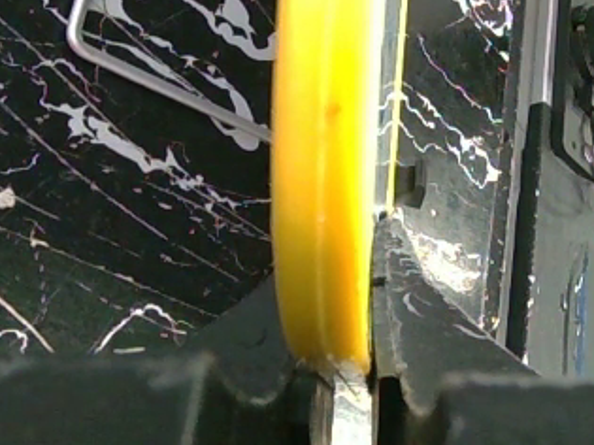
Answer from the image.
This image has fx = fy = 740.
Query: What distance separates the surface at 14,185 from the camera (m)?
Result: 0.236 metres
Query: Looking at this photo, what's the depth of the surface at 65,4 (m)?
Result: 0.252 metres
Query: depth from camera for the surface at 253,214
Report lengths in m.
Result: 0.299 metres
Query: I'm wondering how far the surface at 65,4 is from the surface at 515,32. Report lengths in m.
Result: 0.315 metres
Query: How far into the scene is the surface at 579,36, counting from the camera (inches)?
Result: 19.7 inches
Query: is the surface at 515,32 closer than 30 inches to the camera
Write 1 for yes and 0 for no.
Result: 1
